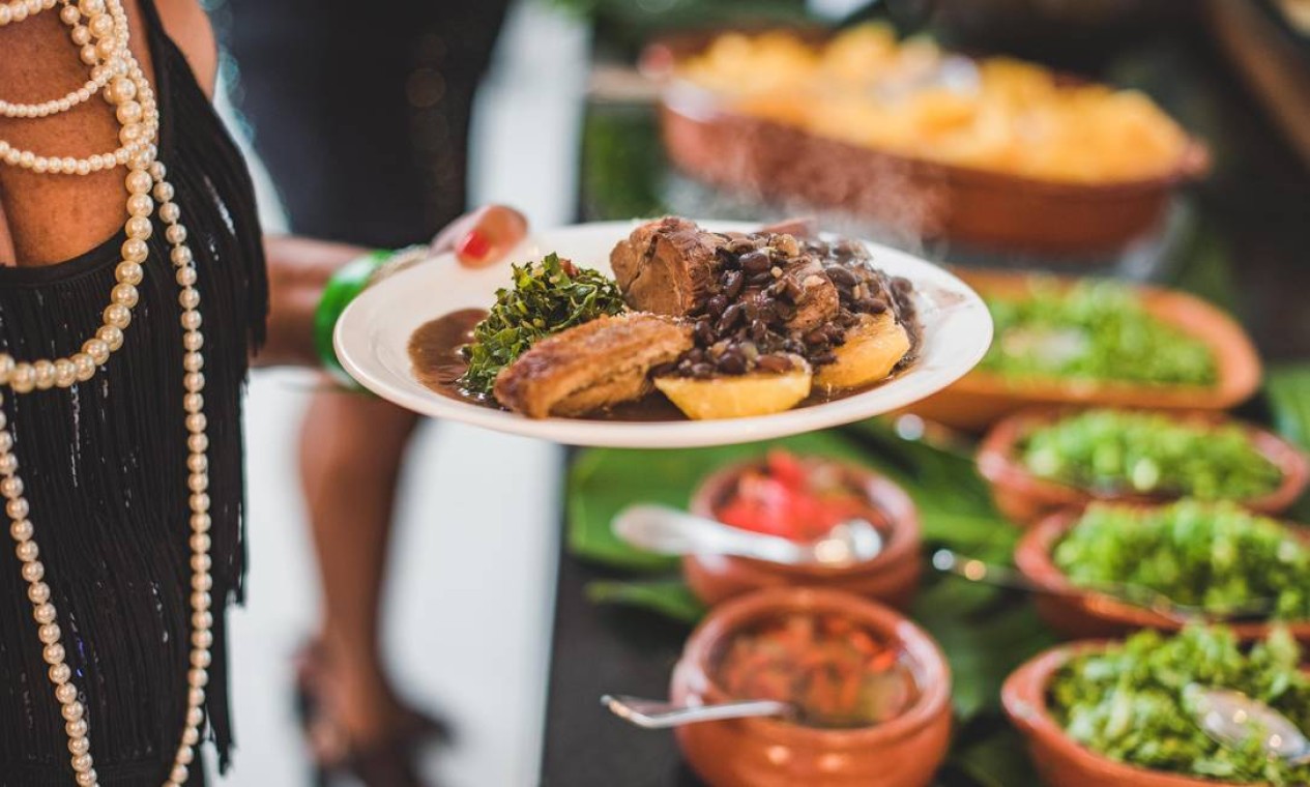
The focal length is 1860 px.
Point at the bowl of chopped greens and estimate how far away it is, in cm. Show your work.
Pixel: (1096, 350)
Edges: (914, 405), (1252, 347)
Apparent size = √((1252 - 914)² + (405 - 347)²) = 343 px
Actual size ≈ 23.8 cm
Distance = focal length × actual size / apparent size = 1860 × 23.8 / 343 = 129.1 cm
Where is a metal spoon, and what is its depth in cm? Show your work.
Pixel: (1098, 588)
Edges: (933, 564), (1269, 614)
Apparent size = √((1269 - 933)² + (614 - 564)²) = 340 px
Actual size ≈ 17.5 cm
Distance = focal length × actual size / apparent size = 1860 × 17.5 / 340 = 95.7 cm
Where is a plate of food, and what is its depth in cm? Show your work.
Pixel: (666, 332)
Edges: (336, 343), (990, 327)
Apparent size = √((990 - 336)² + (343 - 327)²) = 654 px
Actual size ≈ 26.6 cm
Distance = focal length × actual size / apparent size = 1860 × 26.6 / 654 = 75.7 cm
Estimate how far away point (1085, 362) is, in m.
1.26
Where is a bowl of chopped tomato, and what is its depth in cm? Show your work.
Pixel: (825, 688)
Edges: (673, 677), (949, 706)
Apparent size = √((949 - 673)² + (706 - 677)²) = 278 px
Actual size ≈ 12.9 cm
Distance = focal length × actual size / apparent size = 1860 × 12.9 / 278 = 86.3 cm
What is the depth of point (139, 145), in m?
0.75
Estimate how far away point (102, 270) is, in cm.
74.8
